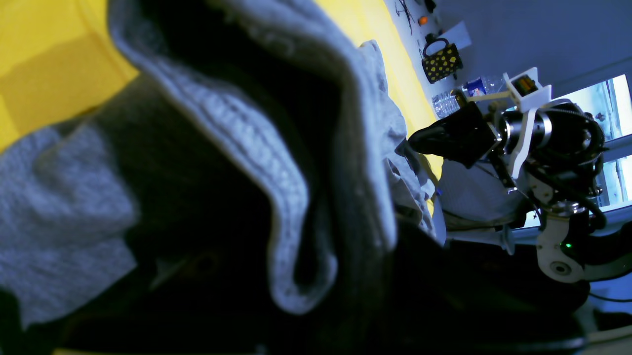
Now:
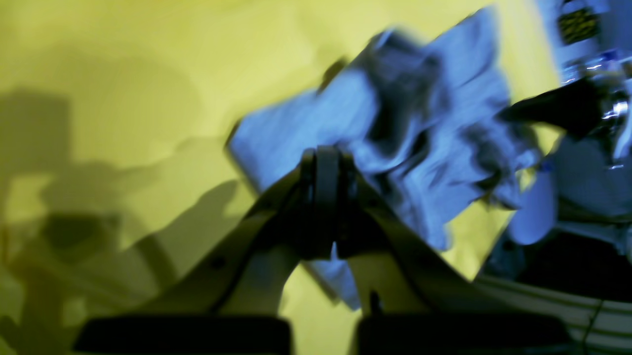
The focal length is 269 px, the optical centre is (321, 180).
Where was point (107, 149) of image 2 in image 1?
out of view
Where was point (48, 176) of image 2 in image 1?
out of view
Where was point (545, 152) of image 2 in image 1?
[437, 178]
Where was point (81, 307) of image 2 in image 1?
out of view
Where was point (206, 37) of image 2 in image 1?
out of view
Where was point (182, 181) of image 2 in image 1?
out of view
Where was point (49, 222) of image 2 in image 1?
out of view
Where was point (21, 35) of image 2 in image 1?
out of view
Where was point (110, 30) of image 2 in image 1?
out of view
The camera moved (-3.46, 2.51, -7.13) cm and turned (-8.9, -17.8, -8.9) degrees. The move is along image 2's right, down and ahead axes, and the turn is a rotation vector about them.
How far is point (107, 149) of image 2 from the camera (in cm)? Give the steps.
Same point in image 1: out of view, so can't triangulate
Depth ~ 13.6 cm
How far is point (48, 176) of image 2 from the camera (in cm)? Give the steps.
Same point in image 1: out of view, so can't triangulate
Depth ~ 12.3 cm
